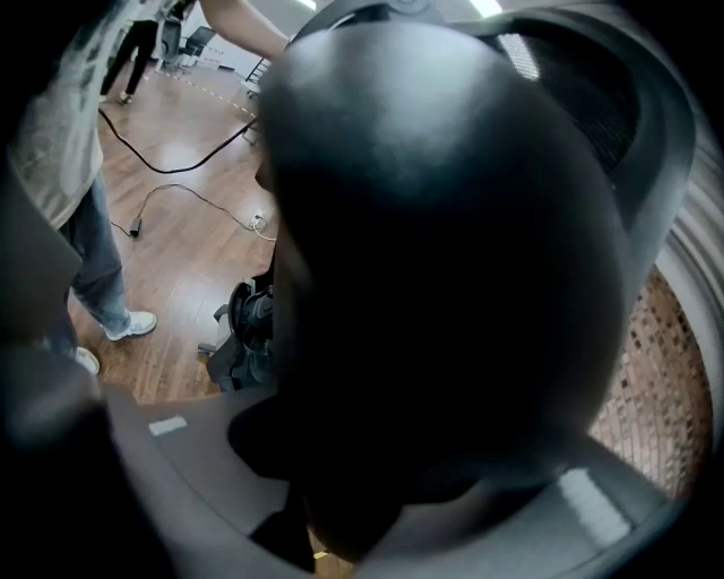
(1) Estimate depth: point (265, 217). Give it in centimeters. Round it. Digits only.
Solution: 132
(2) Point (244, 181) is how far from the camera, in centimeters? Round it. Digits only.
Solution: 126
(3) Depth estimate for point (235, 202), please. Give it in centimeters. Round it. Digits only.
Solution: 112
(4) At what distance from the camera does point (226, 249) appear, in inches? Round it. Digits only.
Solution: 37
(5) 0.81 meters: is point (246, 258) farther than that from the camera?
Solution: Yes.
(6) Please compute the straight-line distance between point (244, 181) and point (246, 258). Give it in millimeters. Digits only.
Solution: 889
